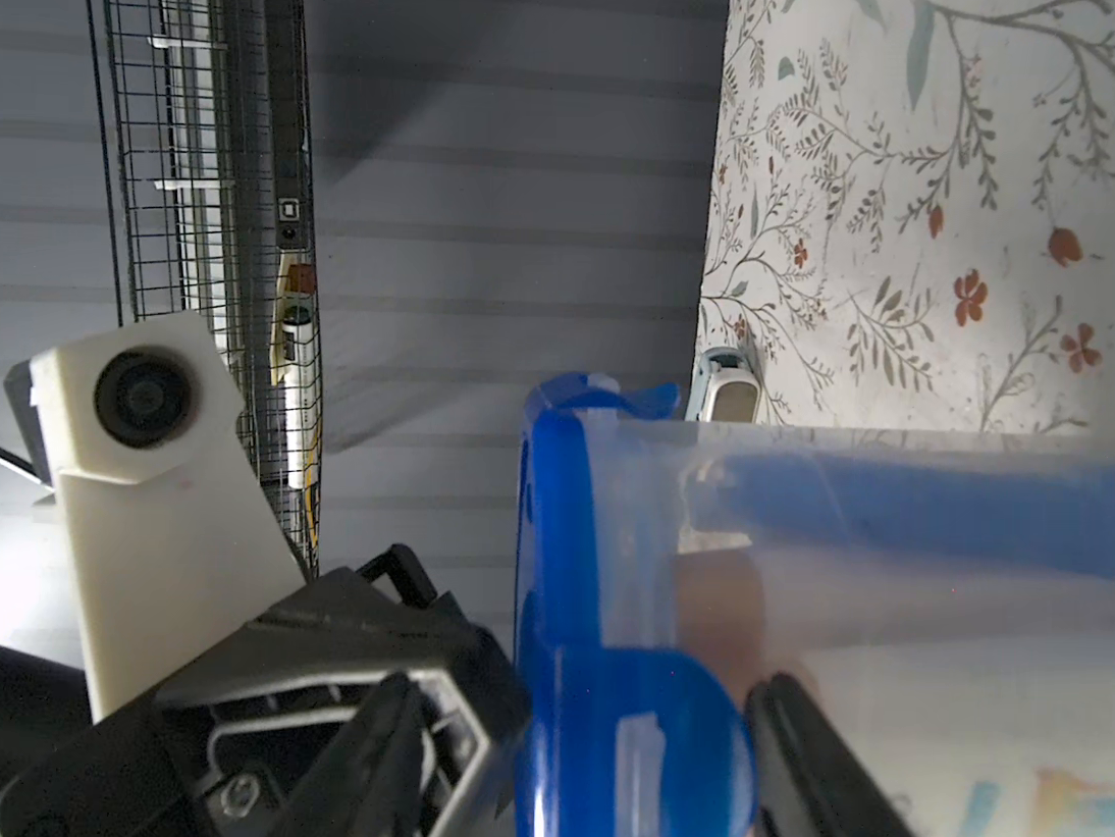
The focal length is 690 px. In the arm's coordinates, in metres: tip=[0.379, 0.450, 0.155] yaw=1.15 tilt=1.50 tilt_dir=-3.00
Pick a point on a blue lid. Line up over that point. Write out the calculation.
Blue lid: at (633, 783)
Spot straight below the gripper: (980, 718)
Error right in the picture ≈ 0.009 m, after correcting for the viewing angle (in raw pixels, the point is left of the landing spot)
Error up in the picture ≈ -0.008 m
Picture right, in the arm's axes = (cos(yaw), sin(yaw)) = (cos(1.15), sin(1.15)) = (0.408, 0.913)
Picture up, in the arm's axes = (-sin(yaw), cos(yaw)) = (-0.913, 0.408)
Move = error right × picture right + error up × picture up = 0.009 × (0.408, 0.913) + (-0.008) × (-0.913, 0.408) = (0.011, 0.005) m
Goal = tip + move = (0.379, 0.450) + (0.011, 0.005) = (0.390, 0.455) m
Distance to move = √(0.011² + 0.005²) = 0.012 m
Lined up already (within 0.02 m)? 0.012 < 0.02, so yes
